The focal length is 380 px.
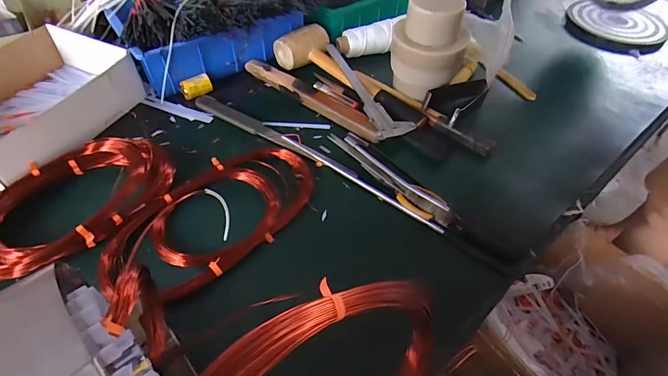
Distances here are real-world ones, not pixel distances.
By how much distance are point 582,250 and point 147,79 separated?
38.61 inches

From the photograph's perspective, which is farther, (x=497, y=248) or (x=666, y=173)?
(x=666, y=173)

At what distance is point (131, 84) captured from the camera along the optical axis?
0.576 meters

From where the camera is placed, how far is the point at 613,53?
0.781m

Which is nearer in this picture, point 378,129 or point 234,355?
point 234,355

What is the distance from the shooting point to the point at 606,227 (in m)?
1.306

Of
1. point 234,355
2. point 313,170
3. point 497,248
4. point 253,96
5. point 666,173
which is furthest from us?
point 666,173

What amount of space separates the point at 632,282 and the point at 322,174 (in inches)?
30.61

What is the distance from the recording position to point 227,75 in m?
0.668

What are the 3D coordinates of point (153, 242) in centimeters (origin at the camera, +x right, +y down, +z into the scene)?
(-20.7, 6.3, 43.6)

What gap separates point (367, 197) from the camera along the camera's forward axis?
491 mm

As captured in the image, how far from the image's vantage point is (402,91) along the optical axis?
59.6cm

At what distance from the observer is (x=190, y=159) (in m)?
0.519

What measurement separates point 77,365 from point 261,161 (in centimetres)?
35.3

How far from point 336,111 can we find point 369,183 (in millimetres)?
142

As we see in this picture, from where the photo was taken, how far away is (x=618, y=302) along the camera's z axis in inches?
34.41

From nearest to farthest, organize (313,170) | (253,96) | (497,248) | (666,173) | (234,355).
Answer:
(234,355), (497,248), (313,170), (253,96), (666,173)

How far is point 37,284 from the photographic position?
0.639 feet

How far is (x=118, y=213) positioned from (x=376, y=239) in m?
0.305

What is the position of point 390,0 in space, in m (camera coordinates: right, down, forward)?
(0.111, -0.365, 0.736)

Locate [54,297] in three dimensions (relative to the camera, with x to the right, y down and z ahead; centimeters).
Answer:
(-13.9, 5.4, 18.8)

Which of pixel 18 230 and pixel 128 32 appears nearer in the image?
pixel 18 230

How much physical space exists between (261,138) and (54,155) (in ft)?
0.888
